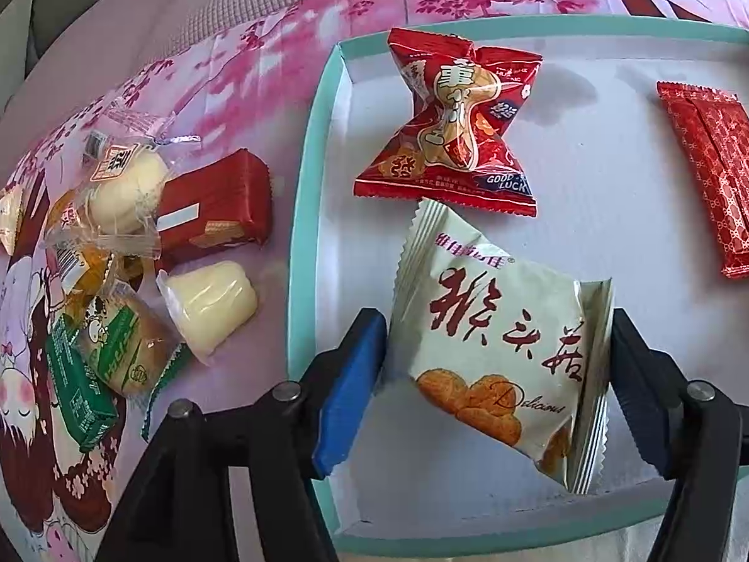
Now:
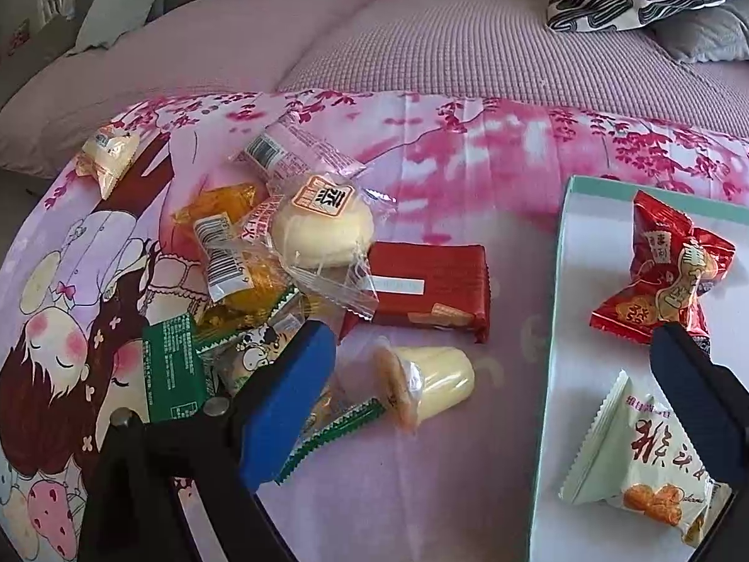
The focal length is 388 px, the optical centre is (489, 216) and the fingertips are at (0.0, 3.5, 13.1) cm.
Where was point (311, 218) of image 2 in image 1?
[103, 186]
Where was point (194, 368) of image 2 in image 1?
[73, 358]
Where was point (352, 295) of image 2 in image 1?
[145, 241]
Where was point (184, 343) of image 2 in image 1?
[63, 341]
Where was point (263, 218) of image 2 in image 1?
[72, 204]
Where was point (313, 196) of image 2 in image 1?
[106, 166]
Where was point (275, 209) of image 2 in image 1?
[81, 191]
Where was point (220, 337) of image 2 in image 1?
[80, 323]
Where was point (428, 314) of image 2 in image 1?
[205, 235]
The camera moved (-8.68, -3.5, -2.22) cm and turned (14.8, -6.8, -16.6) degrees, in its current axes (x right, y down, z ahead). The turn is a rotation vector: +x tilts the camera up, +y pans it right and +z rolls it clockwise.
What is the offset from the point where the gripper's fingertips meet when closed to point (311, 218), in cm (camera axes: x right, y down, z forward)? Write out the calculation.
In image 1: (103, 186)
Lens distortion: too large to triangulate
Depth ≈ 17.0 cm
Right of the camera ≈ -8.4 cm
Down from the camera ≈ 0.1 cm
Offset = (right, down, depth) - fingertips = (-8.4, 0.1, 17.0) - (0.0, 3.5, 13.1) = (-8.4, -3.4, 3.9) cm
Between the fingers? no
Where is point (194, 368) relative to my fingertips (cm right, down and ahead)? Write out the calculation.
In image 1: (73, 358)
Lens distortion: too large to triangulate
Depth ≈ 13.5 cm
Right of the camera ≈ -14.2 cm
Down from the camera ≈ 7.3 cm
Offset = (right, down, depth) - fingertips = (-14.2, 7.3, 13.5) - (0.0, 3.5, 13.1) = (-14.2, 3.8, 0.4) cm
Between the fingers? no
